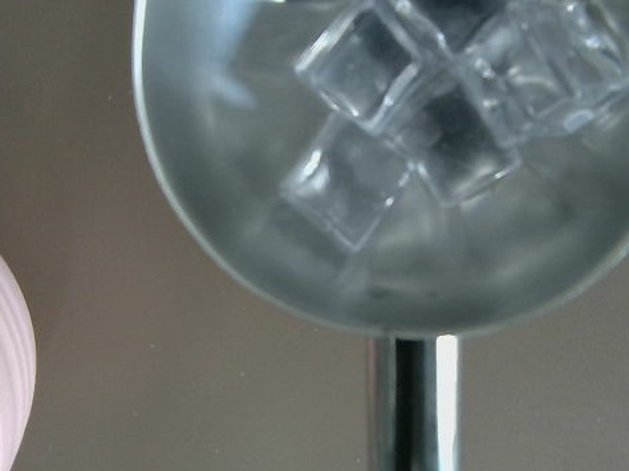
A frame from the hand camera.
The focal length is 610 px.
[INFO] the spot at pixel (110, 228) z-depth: 31.9 cm
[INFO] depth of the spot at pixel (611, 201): 16.5 cm
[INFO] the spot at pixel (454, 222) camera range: 11.1 cm
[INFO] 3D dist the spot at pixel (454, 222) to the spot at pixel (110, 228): 24.5 cm
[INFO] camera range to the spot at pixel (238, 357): 33.8 cm
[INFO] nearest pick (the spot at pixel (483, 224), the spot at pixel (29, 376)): The spot at pixel (483, 224)
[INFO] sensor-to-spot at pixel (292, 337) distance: 33.2 cm
